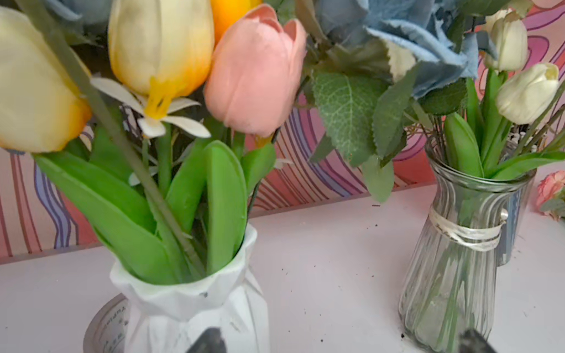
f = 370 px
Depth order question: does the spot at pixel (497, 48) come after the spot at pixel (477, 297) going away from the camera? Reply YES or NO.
NO
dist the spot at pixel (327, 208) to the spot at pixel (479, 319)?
29.8 centimetres
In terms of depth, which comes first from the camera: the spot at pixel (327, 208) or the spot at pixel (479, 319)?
the spot at pixel (479, 319)
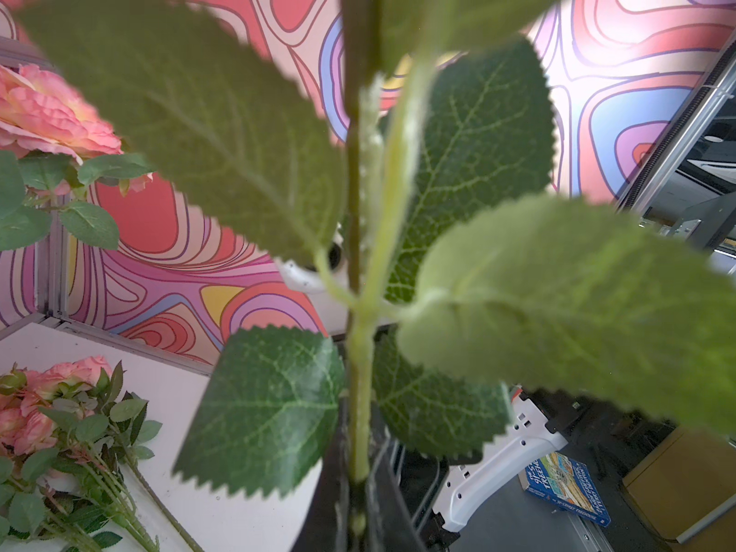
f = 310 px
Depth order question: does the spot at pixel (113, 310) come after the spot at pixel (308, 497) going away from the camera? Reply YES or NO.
YES
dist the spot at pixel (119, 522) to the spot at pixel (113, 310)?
44.9 centimetres
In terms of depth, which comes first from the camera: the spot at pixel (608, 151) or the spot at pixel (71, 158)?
the spot at pixel (71, 158)
